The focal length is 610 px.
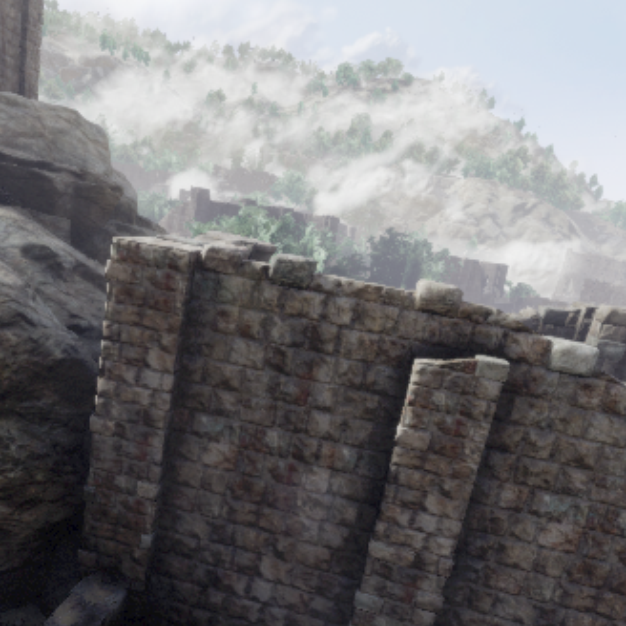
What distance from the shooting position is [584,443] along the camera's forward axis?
31.3 feet

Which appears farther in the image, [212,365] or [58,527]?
[58,527]

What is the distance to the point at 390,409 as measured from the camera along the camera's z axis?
981 centimetres

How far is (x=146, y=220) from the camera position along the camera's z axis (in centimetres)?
2597

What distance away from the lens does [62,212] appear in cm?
1908

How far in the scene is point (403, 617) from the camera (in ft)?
32.0

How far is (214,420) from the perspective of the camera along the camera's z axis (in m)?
10.2

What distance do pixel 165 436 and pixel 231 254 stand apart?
10.6ft

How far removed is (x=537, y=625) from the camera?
9.92 m

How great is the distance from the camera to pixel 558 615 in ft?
32.4

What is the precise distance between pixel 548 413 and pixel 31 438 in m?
8.88

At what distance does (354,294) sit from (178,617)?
6855 millimetres

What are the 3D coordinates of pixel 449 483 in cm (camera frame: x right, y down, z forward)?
(210, 271, 943)

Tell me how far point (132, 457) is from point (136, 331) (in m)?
2.21

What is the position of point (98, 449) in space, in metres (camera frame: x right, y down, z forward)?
(-3.76, 2.40, 10.17)

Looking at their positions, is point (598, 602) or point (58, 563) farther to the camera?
point (58, 563)

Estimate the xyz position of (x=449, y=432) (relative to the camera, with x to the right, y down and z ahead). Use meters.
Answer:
(2.05, 1.87, 9.35)

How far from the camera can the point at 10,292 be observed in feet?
34.8

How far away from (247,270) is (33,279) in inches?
243

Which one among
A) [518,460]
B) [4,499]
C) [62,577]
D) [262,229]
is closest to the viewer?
[518,460]

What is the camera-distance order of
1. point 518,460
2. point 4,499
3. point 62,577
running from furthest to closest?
point 62,577
point 4,499
point 518,460

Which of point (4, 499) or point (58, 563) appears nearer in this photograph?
point (4, 499)

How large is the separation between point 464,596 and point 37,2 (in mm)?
29130
